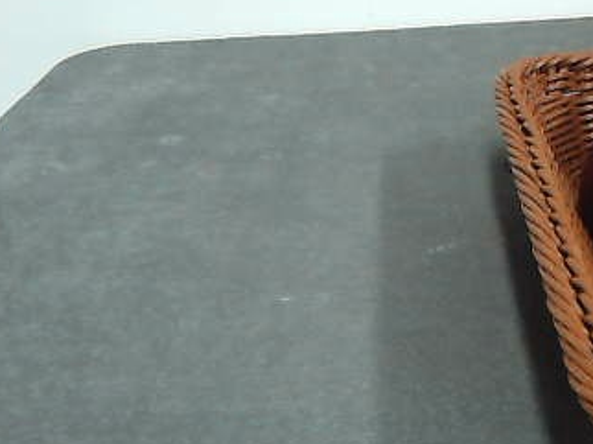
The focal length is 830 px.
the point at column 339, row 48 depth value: 68.8 cm.
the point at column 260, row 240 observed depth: 42.1 cm.
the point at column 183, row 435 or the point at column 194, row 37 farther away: The point at column 194, row 37.
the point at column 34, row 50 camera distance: 74.4 cm.
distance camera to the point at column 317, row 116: 55.9 cm.
